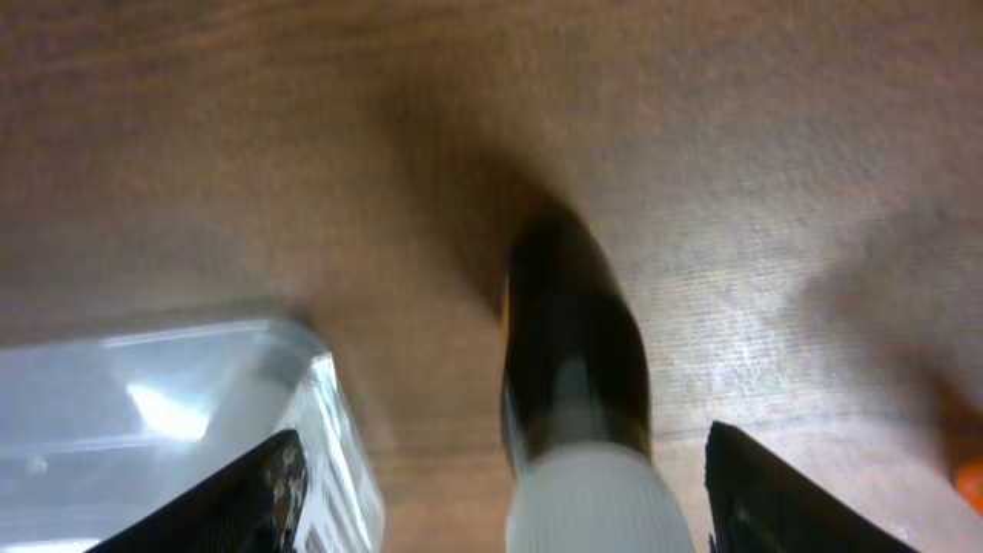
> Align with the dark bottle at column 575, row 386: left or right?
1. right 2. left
1
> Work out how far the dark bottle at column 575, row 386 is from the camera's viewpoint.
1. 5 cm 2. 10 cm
2
